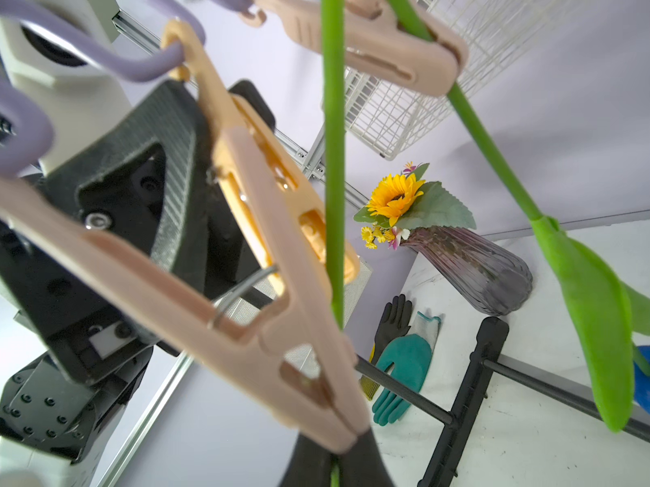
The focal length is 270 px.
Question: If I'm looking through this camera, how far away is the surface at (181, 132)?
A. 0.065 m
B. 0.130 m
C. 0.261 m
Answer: A.

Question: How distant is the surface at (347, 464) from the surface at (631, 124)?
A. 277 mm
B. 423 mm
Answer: B.

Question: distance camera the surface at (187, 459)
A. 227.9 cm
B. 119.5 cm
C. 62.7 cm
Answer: C.

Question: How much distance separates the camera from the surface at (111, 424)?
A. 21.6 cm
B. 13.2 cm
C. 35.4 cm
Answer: A.

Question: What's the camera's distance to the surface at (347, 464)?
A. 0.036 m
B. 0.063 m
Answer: B.

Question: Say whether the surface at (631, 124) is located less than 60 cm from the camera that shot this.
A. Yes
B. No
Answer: A.

